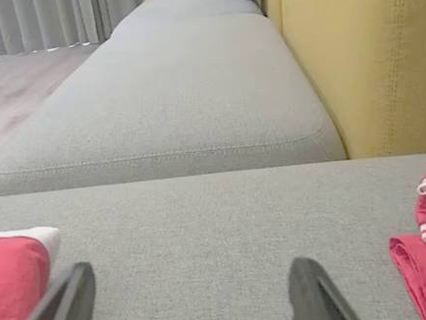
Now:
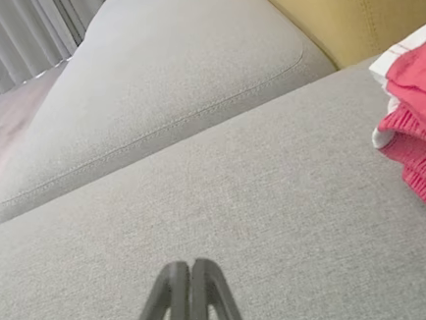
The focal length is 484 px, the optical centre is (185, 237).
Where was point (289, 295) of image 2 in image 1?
out of view
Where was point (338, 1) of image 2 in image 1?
[367, 94]
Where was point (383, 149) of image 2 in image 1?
[390, 257]
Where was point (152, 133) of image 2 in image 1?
[164, 155]
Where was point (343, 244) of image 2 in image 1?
out of view
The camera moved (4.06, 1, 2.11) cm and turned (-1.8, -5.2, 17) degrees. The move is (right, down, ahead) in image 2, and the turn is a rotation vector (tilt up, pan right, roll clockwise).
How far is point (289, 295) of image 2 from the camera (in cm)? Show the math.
In image 1: out of view, so can't triangulate
Estimated depth ≈ 24.4 cm
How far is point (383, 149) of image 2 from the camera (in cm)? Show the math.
In image 1: (390, 257)
Lens distortion: small
With the camera's turn undone = (390, 257) rotated by (1.8, 5.2, -17) degrees = (438, 172)
Shift in x = 438 − 383 = 55 px
Pixels from centre = 438 − 185 = 253 px
Depth = (focal length × move right − pixels from centre × move ahead) / shift = (484 × 4.06 − 253 × 2.11) / 55 = (1965.04 − 533.83) / 55 = 1431.21 / 55 = 26.0 cm
